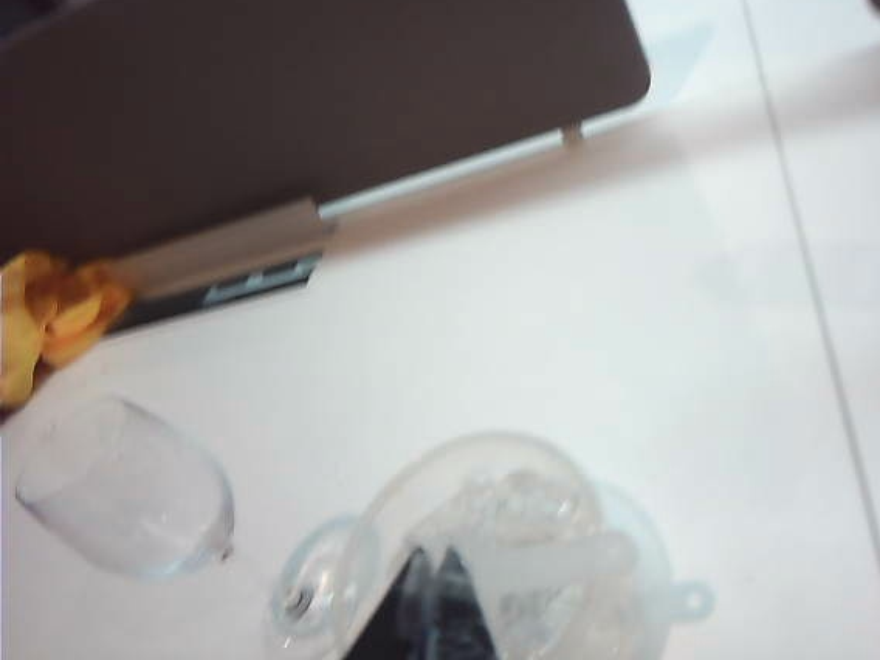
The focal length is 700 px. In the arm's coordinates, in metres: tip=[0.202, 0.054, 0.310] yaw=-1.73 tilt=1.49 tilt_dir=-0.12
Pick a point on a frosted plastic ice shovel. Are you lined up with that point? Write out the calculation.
Frosted plastic ice shovel: pixel (558, 567)
Where the gripper would land if lowered vertically: below the picture
Offset right in the picture ≈ -0.071 m
Offset up in the picture ≈ 0.143 m
Picture right, in the arm's axes = (cos(yaw), sin(yaw)) = (cos(-1.73), sin(-1.73)) = (-0.159, -0.987)
Picture up, in the arm's axes = (-sin(yaw), cos(yaw)) = (0.987, -0.159)
Move = offset right · picture right + offset up · picture up = -0.071 · (-0.159, -0.987) + 0.143 · (0.987, -0.159) = (0.152, 0.047) m
Goal = tip + move = (0.202, 0.054) + (0.152, 0.047) = (0.354, 0.101) m
Distance to move = √(0.152² + 0.047²) = 0.159 m
Lined up (within 0.02 m)? 0.159 ≥ 0.02, so no
